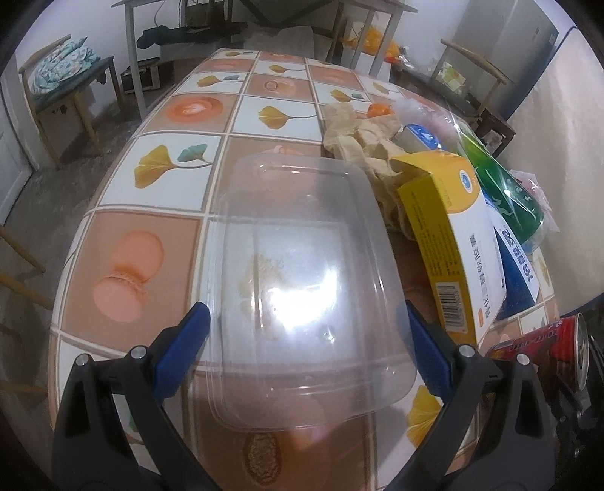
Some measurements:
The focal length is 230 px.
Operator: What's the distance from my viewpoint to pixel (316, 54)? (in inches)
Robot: 41.6 in.
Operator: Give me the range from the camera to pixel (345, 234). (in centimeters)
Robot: 16.4 cm.
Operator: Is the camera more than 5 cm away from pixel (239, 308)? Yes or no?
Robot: Yes.
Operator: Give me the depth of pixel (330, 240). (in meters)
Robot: 0.159 m.
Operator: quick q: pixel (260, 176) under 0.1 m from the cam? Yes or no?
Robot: No.
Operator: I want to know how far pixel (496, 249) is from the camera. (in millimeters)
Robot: 130 mm.
